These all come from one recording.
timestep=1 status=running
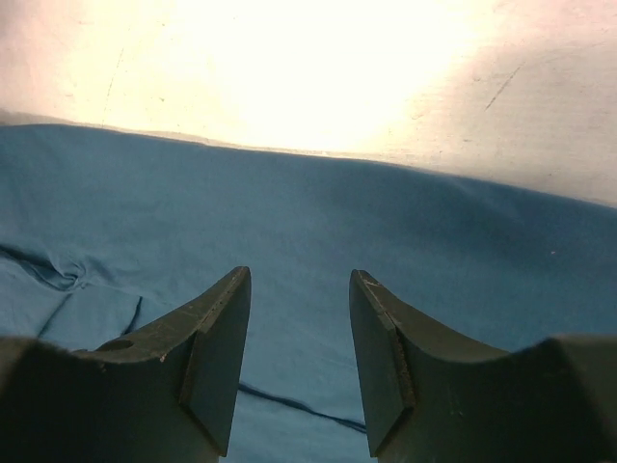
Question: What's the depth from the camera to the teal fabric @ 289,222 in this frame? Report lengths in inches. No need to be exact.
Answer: The teal fabric @ 289,222 sits about 8 inches away.

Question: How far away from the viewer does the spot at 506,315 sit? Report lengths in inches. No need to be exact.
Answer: It's 7 inches away.

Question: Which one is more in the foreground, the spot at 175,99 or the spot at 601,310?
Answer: That's the spot at 601,310.

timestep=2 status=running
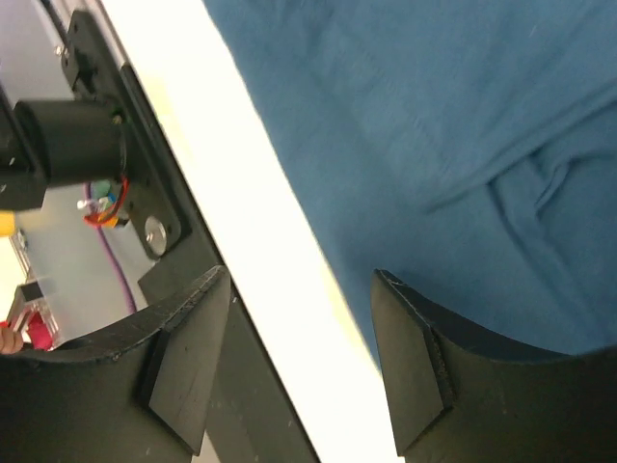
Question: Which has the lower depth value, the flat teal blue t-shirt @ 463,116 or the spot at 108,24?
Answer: Closer: the flat teal blue t-shirt @ 463,116

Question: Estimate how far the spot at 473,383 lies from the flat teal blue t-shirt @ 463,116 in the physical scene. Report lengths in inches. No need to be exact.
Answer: It's about 4 inches.

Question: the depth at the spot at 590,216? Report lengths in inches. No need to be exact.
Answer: The spot at 590,216 sits about 5 inches away.

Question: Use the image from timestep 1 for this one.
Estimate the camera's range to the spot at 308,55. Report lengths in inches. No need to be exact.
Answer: That's 7 inches.

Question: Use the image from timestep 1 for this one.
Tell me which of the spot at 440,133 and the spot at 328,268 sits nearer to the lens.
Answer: the spot at 440,133

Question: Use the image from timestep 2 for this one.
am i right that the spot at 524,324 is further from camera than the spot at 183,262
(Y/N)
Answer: N

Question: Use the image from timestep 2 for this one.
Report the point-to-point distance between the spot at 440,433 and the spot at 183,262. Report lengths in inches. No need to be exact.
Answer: Best guess: 10 inches.

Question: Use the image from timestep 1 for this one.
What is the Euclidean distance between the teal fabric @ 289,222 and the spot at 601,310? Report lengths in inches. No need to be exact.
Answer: Just about 6 inches.

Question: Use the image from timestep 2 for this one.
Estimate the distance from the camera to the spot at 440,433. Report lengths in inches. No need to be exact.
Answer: Roughly 3 inches from the viewpoint.

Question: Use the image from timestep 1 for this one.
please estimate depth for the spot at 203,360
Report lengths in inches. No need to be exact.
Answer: 3 inches or so.

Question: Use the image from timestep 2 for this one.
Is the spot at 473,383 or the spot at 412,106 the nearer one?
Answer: I'd say the spot at 473,383.

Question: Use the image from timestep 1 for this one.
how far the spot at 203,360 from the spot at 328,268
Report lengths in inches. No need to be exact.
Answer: Best guess: 5 inches.

